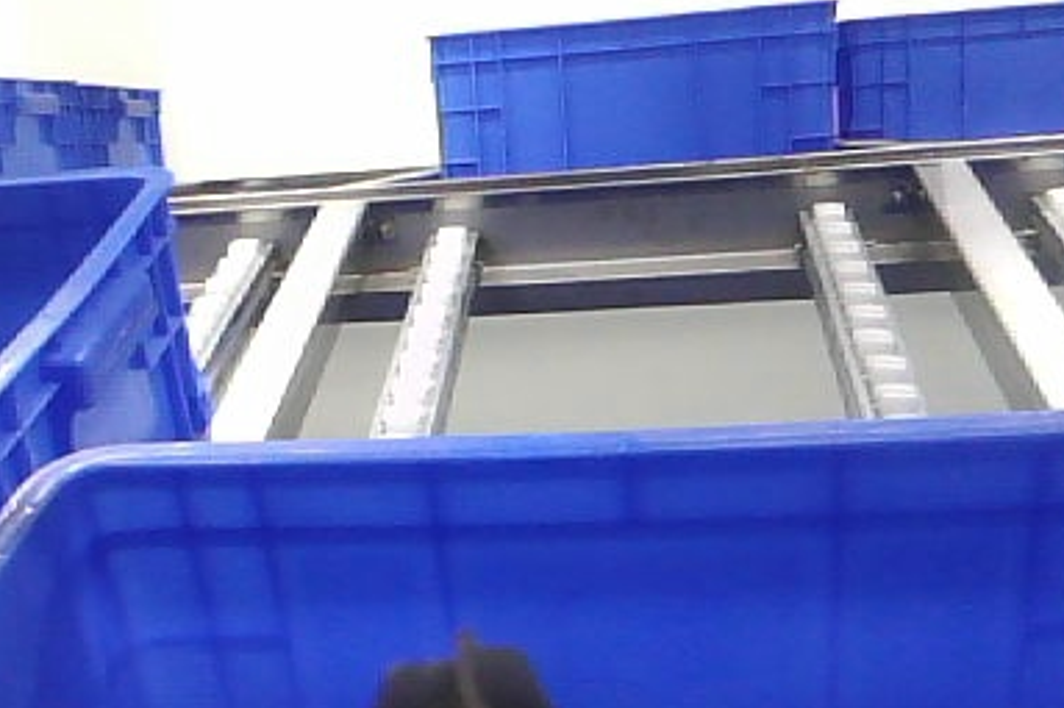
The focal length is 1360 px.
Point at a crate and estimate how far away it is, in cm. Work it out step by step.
Location: (737, 81)
Edge pixels: (439, 109), (835, 74)
Size in pixels = sqrt((835 - 439)^2 + (109 - 74)^2) = 398 px
Real size: about 38.1 cm
Distance = focal length * real size / size in pixels = 1360 * 38.1 / 398 = 130.2 cm
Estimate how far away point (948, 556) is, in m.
0.455
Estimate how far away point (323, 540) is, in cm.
48.2
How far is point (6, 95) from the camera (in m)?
1.483
